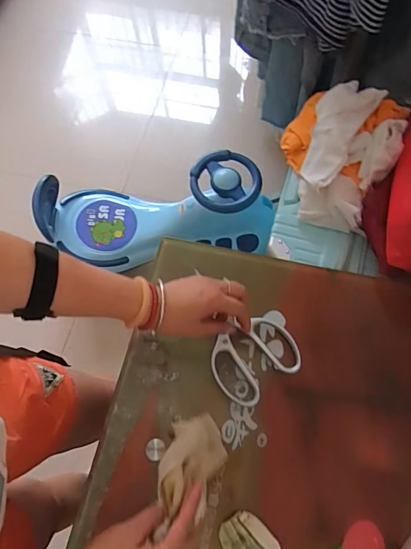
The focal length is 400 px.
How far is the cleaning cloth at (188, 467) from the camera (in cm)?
46.6
